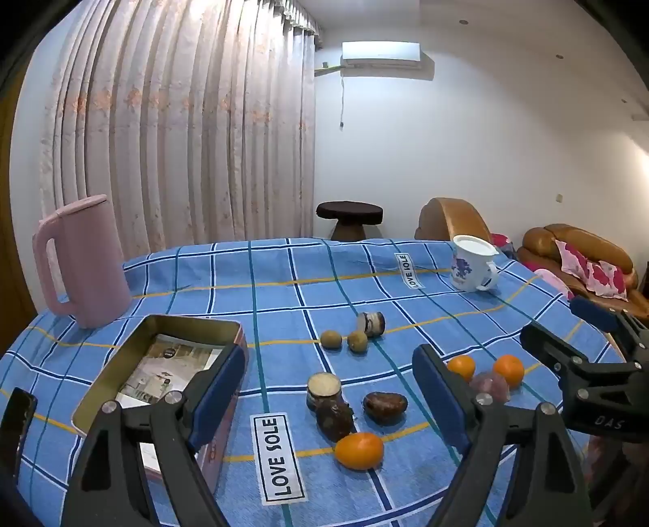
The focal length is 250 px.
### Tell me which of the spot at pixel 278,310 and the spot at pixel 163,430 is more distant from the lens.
the spot at pixel 278,310

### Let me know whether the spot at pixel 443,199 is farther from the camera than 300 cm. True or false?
false

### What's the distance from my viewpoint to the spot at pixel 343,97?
214 cm

